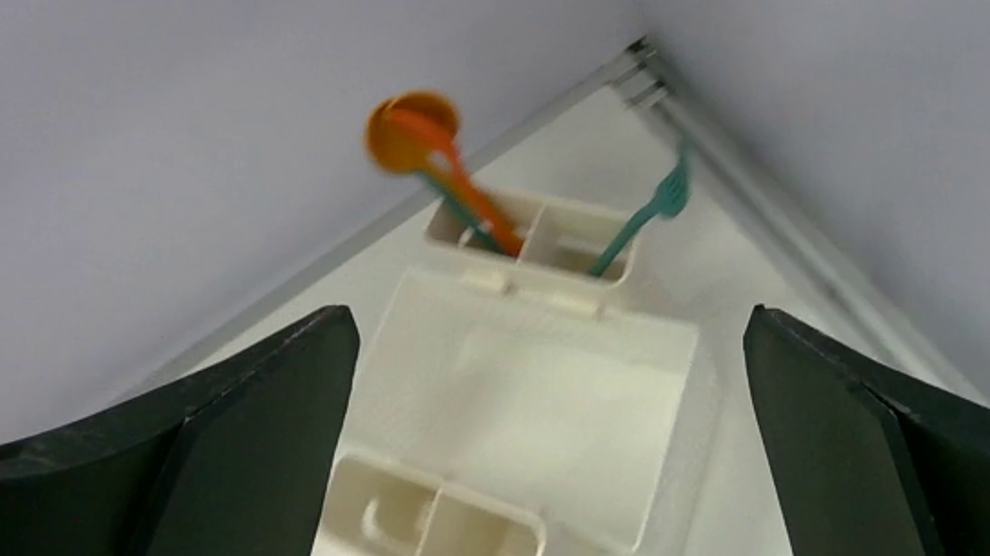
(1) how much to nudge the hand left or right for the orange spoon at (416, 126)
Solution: Should be 3 in to the left.
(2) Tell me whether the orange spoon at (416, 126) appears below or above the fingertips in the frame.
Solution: In the frame, the orange spoon at (416, 126) is above the fingertips.
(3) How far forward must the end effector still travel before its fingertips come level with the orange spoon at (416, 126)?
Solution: Still 8 in.
